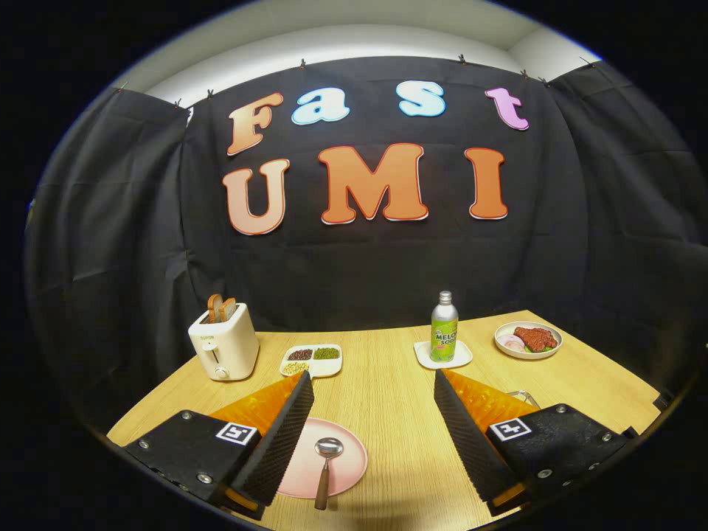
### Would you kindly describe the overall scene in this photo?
A two-jawed gripper with black and orange fingers reaches over a light wooden table holding a toaster with bread, a green bottle, a pink plate with a spoon, and dishes of food. Behind the table hangs a black curtain decorated with large colourful letters reading "Fast UMI".

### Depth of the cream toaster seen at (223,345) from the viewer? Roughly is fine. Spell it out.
Forty-six centimetres.

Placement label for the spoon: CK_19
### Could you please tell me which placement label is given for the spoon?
The placement label given for the spoon is CK_19.

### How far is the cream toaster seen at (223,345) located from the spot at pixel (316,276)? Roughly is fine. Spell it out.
Forty-five centimetres.

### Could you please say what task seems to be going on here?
Arranging tableware and food items

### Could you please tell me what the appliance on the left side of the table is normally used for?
Browning slices of bread

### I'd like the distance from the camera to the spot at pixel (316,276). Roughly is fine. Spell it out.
Eighty-five centimetres.

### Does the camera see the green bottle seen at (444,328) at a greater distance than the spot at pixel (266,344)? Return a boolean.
False

